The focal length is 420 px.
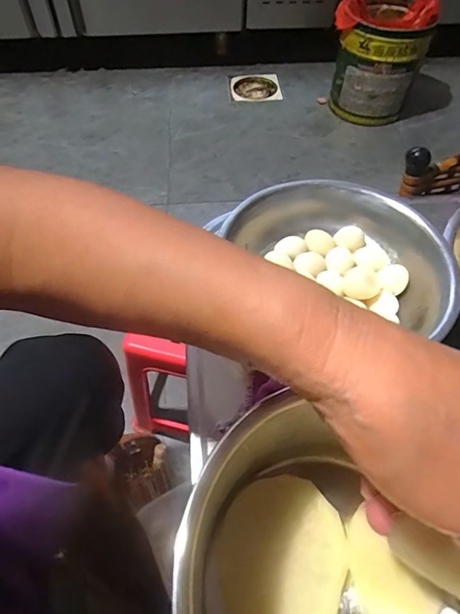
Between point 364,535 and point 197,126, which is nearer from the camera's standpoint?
point 364,535

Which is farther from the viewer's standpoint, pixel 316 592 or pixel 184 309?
pixel 316 592

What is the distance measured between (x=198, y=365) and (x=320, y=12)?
5.367 ft

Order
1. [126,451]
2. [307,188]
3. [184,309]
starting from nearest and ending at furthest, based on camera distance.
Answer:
[184,309]
[307,188]
[126,451]

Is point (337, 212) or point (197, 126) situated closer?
point (337, 212)

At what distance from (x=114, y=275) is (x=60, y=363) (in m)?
0.33

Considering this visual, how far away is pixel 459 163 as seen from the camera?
439 mm

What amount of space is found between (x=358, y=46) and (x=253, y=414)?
1.36 m

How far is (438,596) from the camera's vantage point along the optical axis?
25.0cm

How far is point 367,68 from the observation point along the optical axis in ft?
4.09

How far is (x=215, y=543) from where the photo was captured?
25.5 cm

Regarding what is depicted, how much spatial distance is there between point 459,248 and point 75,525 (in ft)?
1.44

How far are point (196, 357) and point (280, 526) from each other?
0.13 metres

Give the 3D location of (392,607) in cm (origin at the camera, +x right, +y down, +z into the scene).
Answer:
(8.8, 16.2, 24.9)

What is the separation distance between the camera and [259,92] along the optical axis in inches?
62.46

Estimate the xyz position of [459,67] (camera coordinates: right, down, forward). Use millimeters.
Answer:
(925, -967, 1610)

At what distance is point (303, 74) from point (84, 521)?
169.2cm

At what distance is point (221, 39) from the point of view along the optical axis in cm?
147.1

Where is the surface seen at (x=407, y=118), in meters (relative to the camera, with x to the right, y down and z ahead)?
(0.626, -0.670, 1.424)

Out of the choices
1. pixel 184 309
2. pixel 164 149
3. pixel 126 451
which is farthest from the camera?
pixel 164 149

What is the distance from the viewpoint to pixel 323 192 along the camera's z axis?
0.37m

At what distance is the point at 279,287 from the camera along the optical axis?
15.1cm

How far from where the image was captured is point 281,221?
380mm
